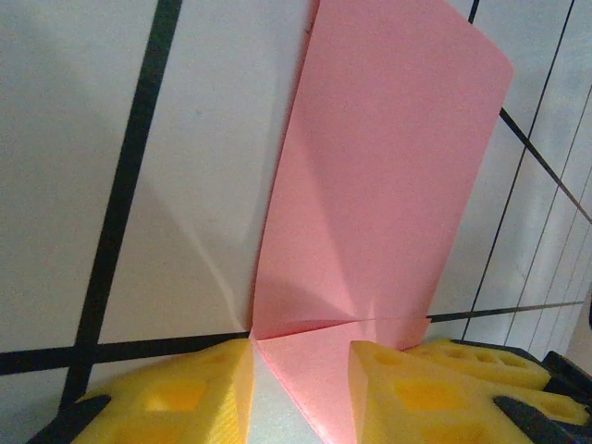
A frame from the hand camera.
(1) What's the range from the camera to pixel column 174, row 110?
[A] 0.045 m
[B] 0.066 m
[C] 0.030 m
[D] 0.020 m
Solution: [B]
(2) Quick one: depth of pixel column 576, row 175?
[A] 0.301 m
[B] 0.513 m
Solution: [A]
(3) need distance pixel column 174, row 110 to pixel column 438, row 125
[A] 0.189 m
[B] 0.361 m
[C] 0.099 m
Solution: [C]
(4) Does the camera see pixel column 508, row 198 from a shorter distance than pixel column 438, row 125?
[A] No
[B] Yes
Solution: [A]
